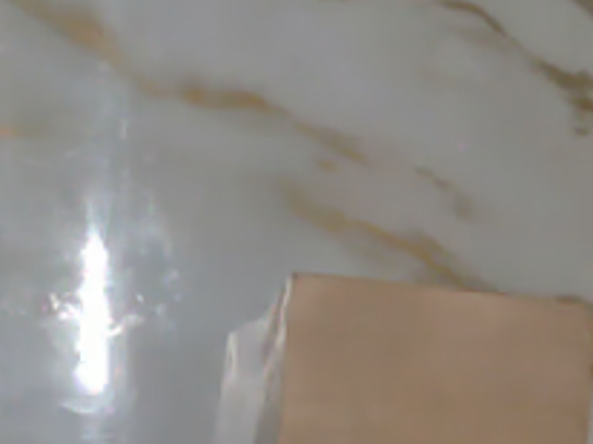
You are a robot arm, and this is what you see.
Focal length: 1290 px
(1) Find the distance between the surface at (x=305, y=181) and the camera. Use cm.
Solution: 26.5 centimeters from the camera.
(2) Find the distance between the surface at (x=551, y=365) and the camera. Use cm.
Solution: 21.6 centimeters from the camera.
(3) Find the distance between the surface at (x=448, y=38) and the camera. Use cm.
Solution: 27.5 centimeters from the camera.
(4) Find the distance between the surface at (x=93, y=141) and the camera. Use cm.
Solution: 26.1 centimeters from the camera.
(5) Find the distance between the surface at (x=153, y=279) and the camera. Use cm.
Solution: 25.8 centimeters from the camera.
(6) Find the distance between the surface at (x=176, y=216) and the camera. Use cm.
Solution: 26.1 centimeters from the camera.
